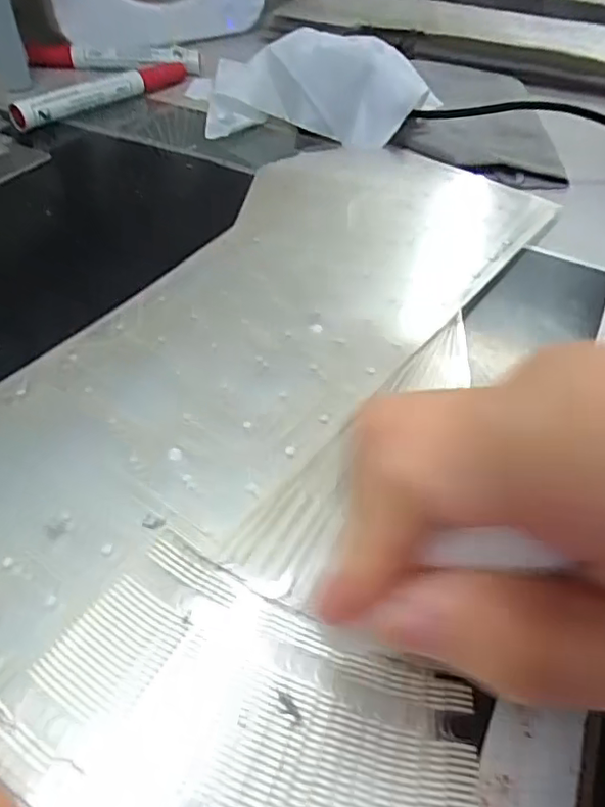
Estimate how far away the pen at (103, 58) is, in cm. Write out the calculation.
Edge pixels: (26, 54), (201, 60)
Physical size across the line of sight ~ 13.2 cm
Size in pixels = sqrt((201 - 26)**2 + (60 - 54)**2) = 175 px
Focal length ~ 590 px
Depth = focal length * physical size / size in pixels = 590 * 13.2 / 175 = 44.5 cm
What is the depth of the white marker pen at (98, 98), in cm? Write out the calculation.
Edge pixels: (11, 119), (185, 65)
Physical size across the line of sight ~ 12.4 cm
Size in pixels = sqrt((185 - 11)**2 + (119 - 65)**2) = 182 px
Depth = focal length * physical size / size in pixels = 590 * 12.4 / 182 = 40.2 cm
